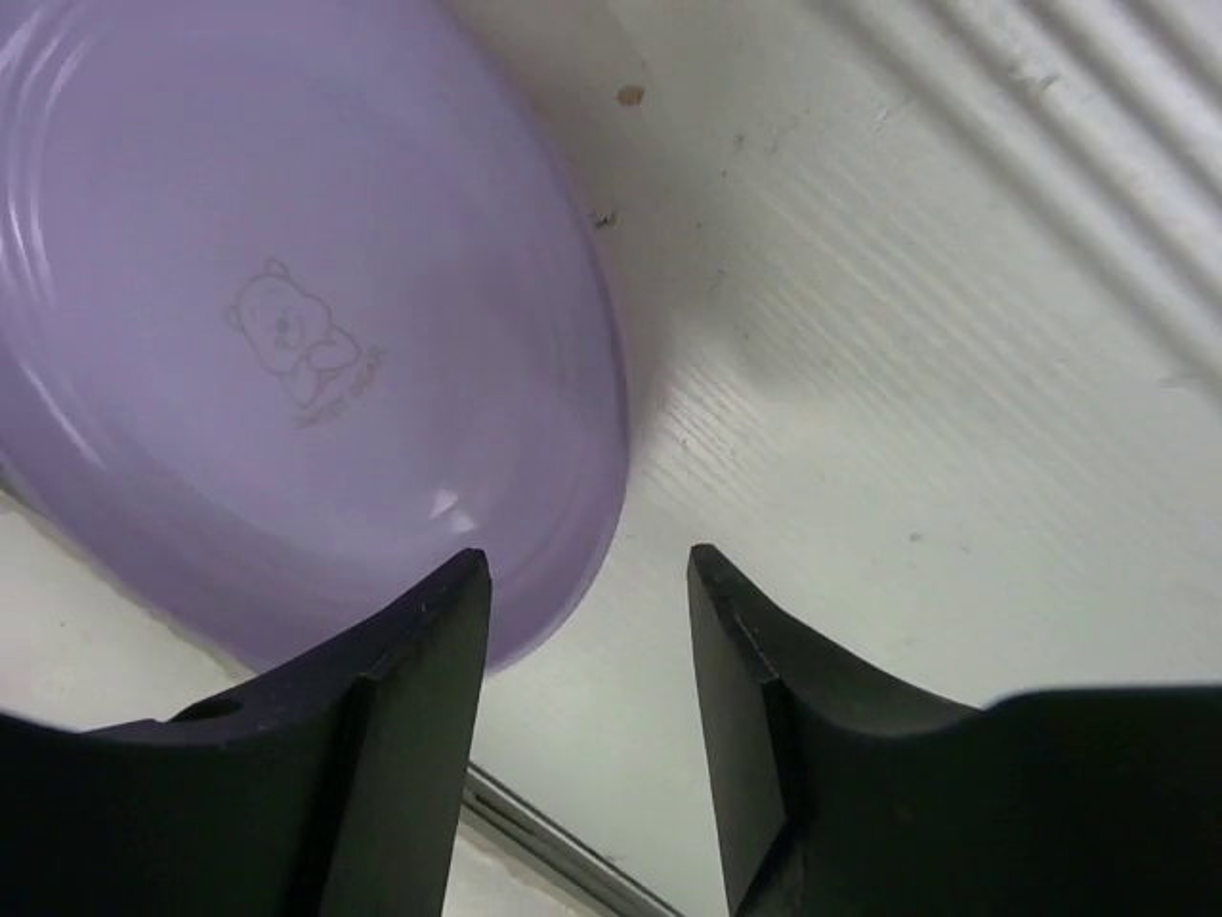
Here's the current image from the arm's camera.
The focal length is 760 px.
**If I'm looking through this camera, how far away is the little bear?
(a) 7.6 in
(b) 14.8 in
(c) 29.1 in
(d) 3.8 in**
(a) 7.6 in

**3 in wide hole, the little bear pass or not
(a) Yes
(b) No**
(a) Yes

